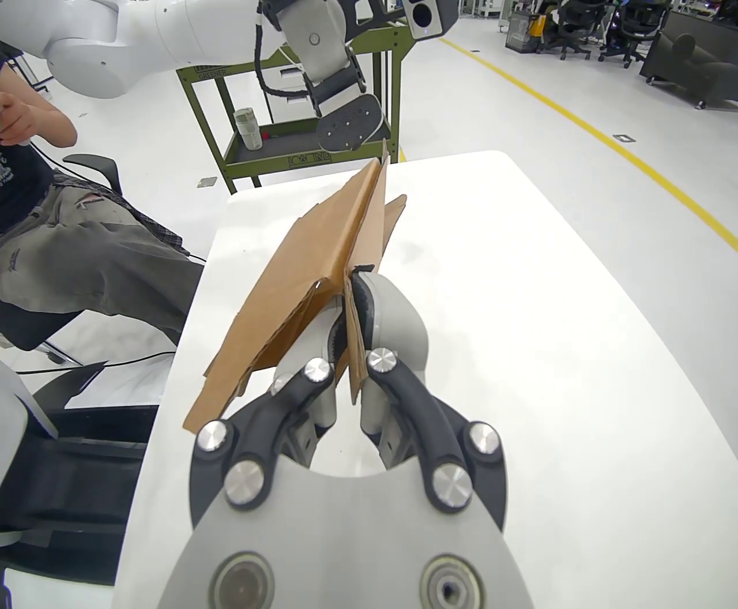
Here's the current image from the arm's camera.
- I want to know how far pixel (321, 57) is from the camera. Reply in plain English.
- The range from the camera to pixel (321, 57) is 221 mm.
- Is pixel (406, 137) less than 780 mm from the camera? Answer yes or no.
- no
- So how far away from us is pixel (505, 235) in this picture? Reply in plain English.
- The distance from the camera to pixel (505, 235) comes out to 417 mm.
- Would you say pixel (337, 511) is behind pixel (613, 369), depth-wise, from the camera's view? Answer yes or no.
- no
